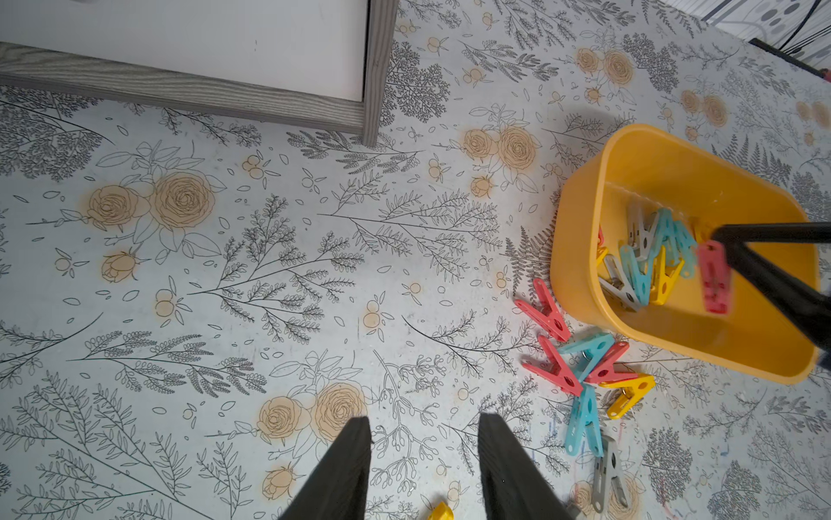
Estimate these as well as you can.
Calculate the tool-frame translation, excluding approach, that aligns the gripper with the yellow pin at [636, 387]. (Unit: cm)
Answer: The sideways and vertical offset from the gripper's axis to the yellow pin at [636, 387] is 19 cm to the right and 12 cm down.
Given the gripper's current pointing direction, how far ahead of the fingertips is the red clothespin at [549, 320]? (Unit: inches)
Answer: The red clothespin at [549, 320] is 5 in ahead.
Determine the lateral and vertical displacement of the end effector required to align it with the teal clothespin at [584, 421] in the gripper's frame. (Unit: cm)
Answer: Go 14 cm to the right and 14 cm down.
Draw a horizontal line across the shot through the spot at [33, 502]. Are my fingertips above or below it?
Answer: The fingertips appear above the spot at [33, 502] in the shot.
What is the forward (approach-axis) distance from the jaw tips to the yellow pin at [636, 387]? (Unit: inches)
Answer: 5 in more.
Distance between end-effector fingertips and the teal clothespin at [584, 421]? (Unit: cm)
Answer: About 22 cm.
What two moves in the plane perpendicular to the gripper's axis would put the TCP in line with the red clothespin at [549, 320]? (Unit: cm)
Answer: To line the gripper up with the red clothespin at [549, 320] in its own frame, it should move 11 cm to the right and 7 cm down.
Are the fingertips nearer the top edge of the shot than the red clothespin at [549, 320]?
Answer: No.
